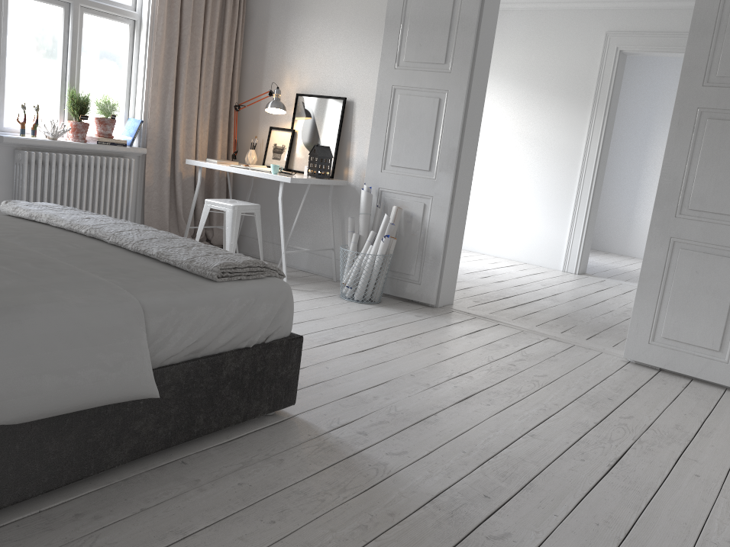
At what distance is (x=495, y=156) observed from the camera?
25.2ft

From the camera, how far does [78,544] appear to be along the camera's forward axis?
1677 mm

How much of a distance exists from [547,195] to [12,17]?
5292 millimetres

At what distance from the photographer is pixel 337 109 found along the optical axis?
16.8ft

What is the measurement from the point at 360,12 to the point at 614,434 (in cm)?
354

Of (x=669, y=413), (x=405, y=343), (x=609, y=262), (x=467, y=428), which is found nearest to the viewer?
(x=467, y=428)

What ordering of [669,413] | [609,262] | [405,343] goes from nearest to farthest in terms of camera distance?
[669,413], [405,343], [609,262]

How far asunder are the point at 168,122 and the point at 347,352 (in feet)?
8.85

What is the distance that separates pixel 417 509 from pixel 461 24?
3.38m

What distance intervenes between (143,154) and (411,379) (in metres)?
3.12

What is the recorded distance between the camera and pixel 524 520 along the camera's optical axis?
2070 mm

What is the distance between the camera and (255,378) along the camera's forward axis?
94.9 inches

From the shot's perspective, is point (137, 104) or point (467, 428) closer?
point (467, 428)

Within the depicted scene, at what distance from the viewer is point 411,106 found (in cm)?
466

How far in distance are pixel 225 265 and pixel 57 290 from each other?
590 mm

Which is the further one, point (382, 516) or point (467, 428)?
point (467, 428)

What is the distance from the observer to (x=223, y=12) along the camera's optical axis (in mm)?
5461

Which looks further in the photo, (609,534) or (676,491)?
(676,491)

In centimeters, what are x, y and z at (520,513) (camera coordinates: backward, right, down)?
(-211, 48, 74)

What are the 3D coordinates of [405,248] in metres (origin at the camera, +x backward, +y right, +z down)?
(-4.80, 0.29, -0.18)

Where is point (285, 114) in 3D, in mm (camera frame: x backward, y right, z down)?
(-5480, -642, -1296)

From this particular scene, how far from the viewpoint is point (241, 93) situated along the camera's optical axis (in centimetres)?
575

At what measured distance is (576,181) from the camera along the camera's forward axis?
23.6 ft
